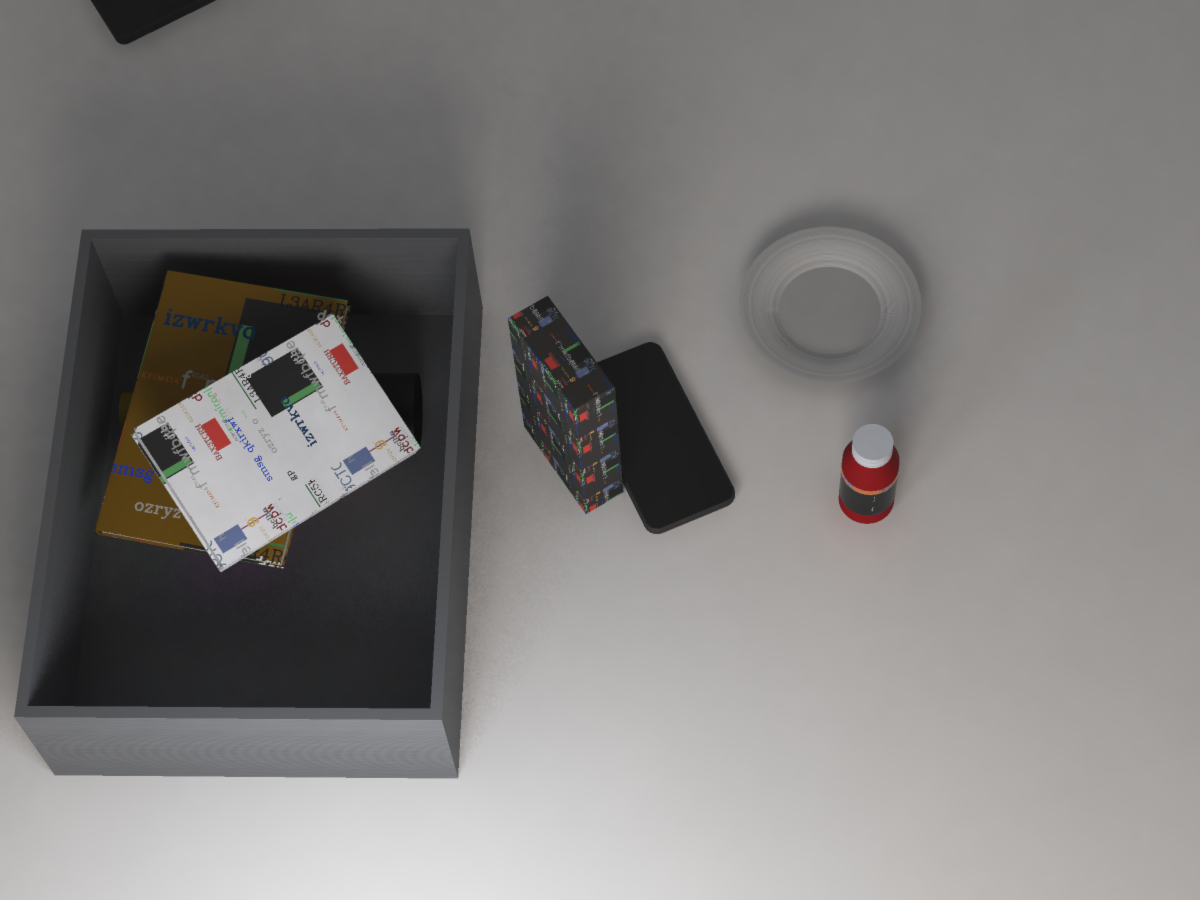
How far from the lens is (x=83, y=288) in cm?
190.2

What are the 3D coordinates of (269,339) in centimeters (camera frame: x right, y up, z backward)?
(-25.0, 8.4, -189.3)

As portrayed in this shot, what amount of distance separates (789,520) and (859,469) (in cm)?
9.2

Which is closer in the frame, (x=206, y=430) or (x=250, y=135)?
(x=206, y=430)

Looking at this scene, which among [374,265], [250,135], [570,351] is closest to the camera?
[570,351]

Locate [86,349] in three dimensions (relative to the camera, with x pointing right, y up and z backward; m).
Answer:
(-0.392, 0.077, -1.908)

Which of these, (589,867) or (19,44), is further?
(19,44)

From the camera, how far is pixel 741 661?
6.132ft

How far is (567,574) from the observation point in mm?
1908

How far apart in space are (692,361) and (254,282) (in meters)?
0.352

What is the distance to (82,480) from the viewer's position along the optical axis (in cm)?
189.7

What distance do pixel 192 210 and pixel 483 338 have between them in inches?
10.87

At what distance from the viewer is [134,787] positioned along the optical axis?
184.5 centimetres

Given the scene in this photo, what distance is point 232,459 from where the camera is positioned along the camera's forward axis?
1.827m

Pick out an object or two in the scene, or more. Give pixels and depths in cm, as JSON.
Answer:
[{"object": "phone", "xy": [663, 443], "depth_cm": 194.6}, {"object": "box", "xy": [567, 404], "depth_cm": 178.6}]

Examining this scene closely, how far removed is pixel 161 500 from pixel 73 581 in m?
0.092

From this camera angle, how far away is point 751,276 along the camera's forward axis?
2.004m

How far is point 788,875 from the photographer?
5.881ft
